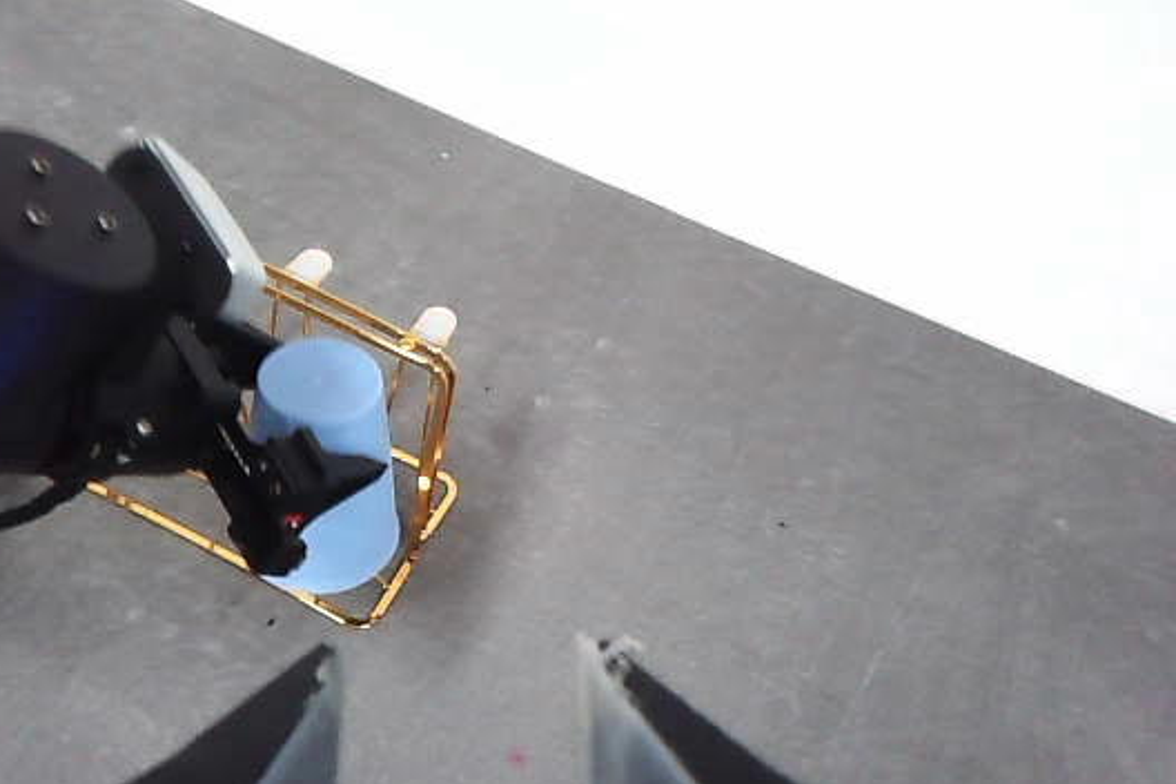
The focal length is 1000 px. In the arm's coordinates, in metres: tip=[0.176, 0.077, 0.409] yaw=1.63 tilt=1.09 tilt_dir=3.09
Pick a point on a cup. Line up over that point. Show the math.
Cup: pixel (321, 386)
Spot straight below the gripper: below the image
Offset right in the image ≈ -0.029 m
Offset up in the image ≈ 0.210 m
Image right, in the arm's axes = (cos(yaw), sin(yaw)) = (cos(1.63), sin(1.63)) = (-0.059, 0.998)
Image up, in the arm's axes = (-sin(yaw), cos(yaw)) = (-0.998, -0.059)
Move = offset right · image right + offset up · image up = -0.029 · (-0.059, 0.998) + 0.210 · (-0.998, -0.059) = (-0.208, -0.041) m
Goal = tip + move = (0.176, 0.077) + (-0.208, -0.041) = (-0.032, 0.036) m
Distance to move = √((-0.208)² + (-0.041)²) = 0.212 m
Already lined up (within 0.02 m)? 0.212 ≥ 0.02, so no
